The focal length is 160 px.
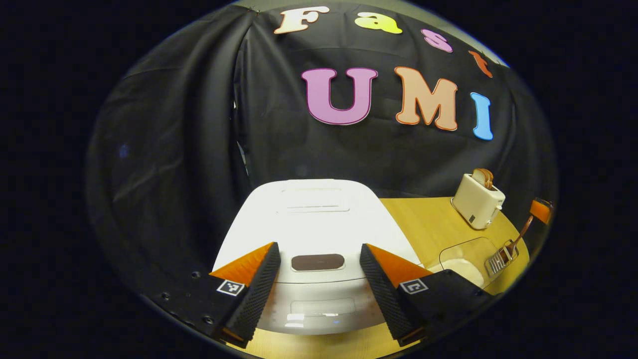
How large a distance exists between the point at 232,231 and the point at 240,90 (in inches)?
25.83

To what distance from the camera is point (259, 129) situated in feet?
2.007

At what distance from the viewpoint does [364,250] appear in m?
0.143

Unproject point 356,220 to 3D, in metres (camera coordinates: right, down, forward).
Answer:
(0.053, 0.060, 0.210)

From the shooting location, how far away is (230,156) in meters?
0.585

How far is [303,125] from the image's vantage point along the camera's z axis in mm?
593

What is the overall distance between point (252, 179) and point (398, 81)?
810 mm

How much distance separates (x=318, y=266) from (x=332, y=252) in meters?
0.025

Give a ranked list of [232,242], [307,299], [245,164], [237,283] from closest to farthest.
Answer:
[237,283] → [307,299] → [232,242] → [245,164]

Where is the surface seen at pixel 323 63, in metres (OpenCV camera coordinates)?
(0.025, -0.555, 0.486)

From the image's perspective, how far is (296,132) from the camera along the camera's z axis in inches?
23.89

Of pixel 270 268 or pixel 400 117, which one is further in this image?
pixel 400 117

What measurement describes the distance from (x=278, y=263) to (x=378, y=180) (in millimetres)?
615

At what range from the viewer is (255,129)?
2.000ft

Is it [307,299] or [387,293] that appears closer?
[387,293]

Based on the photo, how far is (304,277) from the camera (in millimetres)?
130

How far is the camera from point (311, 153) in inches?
24.85

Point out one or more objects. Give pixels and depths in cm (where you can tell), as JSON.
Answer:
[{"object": "white rice cooker", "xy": [314, 224], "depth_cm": 20.5}, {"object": "toaster", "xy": [477, 200]}]
